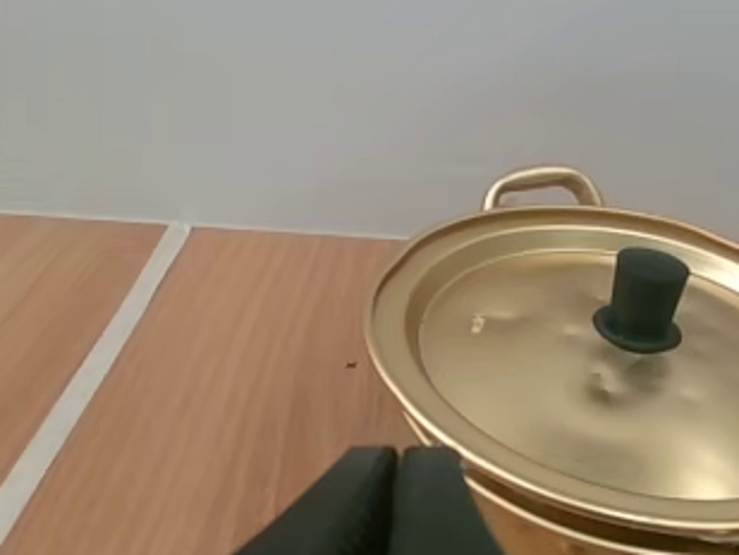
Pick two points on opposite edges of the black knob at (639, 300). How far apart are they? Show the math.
Real span ≈ 3.2 cm
Edges: (633, 352), (647, 248)
Span in pixels = sqrt((647 - 633)^2 + (352 - 248)^2) = 105 px
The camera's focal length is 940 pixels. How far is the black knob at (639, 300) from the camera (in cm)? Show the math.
Depth = focal length * real span / span in pixels = 940 * 3.2 / 105 = 28.6 cm
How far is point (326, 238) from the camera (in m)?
0.494
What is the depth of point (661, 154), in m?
0.477
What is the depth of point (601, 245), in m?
0.351
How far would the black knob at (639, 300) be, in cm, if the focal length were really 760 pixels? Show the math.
Depth = focal length * real span / span in pixels = 760 * 3.2 / 105 = 23.2 cm
